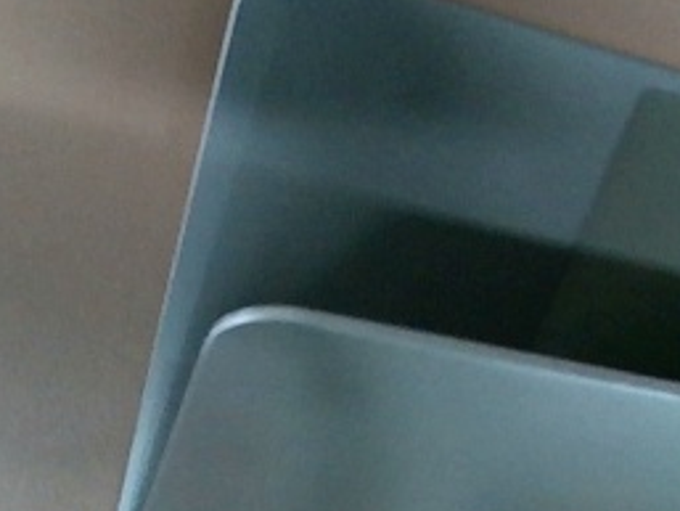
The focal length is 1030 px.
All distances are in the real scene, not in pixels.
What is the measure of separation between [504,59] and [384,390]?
0.252 feet

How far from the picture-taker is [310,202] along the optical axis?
219mm

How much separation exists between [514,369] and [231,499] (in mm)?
68

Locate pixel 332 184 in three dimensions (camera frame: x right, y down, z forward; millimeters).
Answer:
(-1, -15, 217)

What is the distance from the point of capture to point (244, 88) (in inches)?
8.13

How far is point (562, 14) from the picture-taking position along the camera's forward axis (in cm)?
20.9

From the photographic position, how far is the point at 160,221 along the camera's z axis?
221mm

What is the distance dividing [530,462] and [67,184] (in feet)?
0.359

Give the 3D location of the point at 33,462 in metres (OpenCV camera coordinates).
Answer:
(-0.074, 0.050, 0.247)

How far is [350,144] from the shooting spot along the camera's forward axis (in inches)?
8.42

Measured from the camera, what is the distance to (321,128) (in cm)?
21.2

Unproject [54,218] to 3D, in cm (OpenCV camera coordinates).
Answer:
(-6.0, -0.7, 21.9)

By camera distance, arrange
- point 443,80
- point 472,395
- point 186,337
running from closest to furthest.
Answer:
point 472,395 → point 443,80 → point 186,337

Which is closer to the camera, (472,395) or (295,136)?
(472,395)

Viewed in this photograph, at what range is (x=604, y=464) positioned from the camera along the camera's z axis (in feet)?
0.613

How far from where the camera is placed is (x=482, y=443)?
7.18 inches

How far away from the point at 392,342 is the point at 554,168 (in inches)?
3.03

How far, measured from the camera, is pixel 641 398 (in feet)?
0.560

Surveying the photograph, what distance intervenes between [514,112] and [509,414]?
2.72 inches

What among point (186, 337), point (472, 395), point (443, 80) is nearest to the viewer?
point (472, 395)
